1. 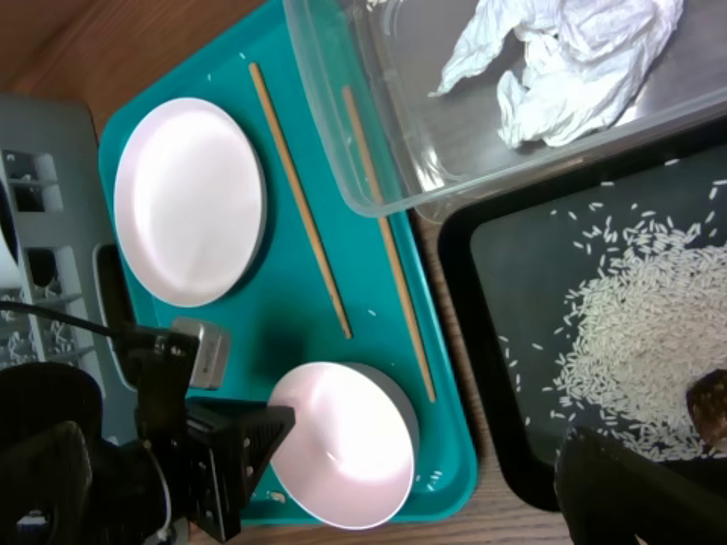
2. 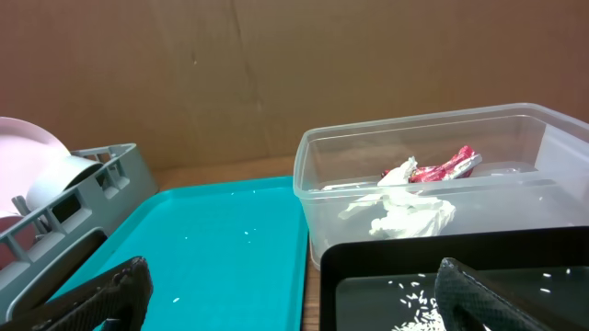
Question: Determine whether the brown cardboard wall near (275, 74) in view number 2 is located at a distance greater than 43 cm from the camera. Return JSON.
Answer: {"result": true}

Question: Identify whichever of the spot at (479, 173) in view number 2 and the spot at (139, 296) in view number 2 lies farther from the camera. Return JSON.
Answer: {"result": "spot at (479, 173) in view number 2"}

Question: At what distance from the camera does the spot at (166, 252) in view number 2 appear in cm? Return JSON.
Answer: {"result_cm": 41.5}

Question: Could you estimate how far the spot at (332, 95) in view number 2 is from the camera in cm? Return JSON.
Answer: {"result_cm": 58.0}

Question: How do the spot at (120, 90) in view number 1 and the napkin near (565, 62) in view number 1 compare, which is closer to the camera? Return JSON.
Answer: {"result": "napkin near (565, 62) in view number 1"}

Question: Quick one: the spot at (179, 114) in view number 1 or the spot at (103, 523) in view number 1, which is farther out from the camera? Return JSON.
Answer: {"result": "spot at (179, 114) in view number 1"}

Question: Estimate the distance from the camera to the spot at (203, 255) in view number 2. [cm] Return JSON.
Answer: {"result_cm": 39.4}

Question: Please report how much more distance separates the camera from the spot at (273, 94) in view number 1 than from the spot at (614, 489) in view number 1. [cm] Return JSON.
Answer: {"result_cm": 32.0}

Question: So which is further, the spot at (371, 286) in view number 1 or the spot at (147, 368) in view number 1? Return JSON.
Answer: {"result": "spot at (371, 286) in view number 1"}

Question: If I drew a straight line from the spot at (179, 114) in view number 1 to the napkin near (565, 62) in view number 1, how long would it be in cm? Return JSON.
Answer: {"result_cm": 32.1}

